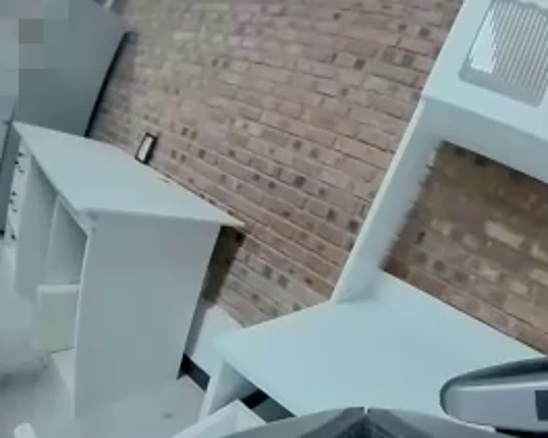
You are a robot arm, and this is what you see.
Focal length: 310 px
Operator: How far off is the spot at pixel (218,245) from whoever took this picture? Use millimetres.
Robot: 1361 mm
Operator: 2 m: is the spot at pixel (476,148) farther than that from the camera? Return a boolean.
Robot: false
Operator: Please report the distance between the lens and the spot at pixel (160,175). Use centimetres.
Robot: 159.3 cm
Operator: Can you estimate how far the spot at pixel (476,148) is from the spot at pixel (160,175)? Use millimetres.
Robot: 1395 mm
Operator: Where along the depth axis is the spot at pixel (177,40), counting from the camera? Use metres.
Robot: 1.710 m
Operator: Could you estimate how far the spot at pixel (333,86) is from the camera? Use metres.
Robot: 1.109 m
